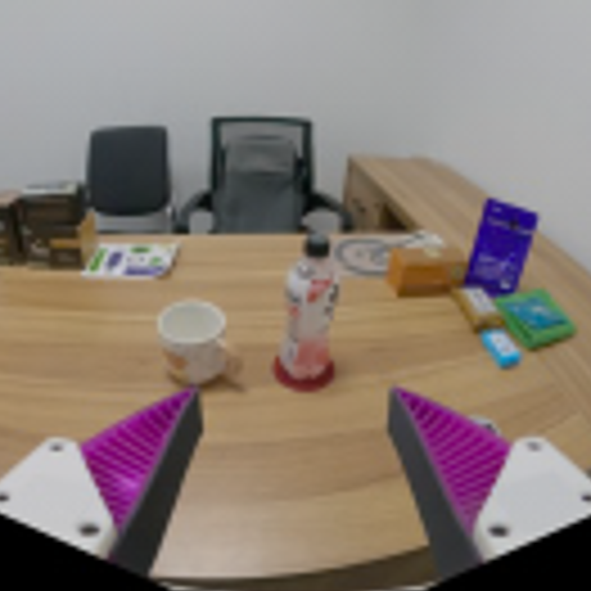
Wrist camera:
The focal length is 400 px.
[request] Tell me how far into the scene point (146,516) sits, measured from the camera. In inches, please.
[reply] The depth is 3.4 in.
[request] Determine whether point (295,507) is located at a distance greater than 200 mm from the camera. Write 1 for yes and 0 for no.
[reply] 1
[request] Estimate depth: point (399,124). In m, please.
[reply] Looks like 1.890 m.
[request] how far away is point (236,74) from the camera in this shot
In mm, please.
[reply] 1621 mm, roughly.
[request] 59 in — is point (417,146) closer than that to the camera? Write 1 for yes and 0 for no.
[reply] 0
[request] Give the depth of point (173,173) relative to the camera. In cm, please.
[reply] Close to 183.5 cm.
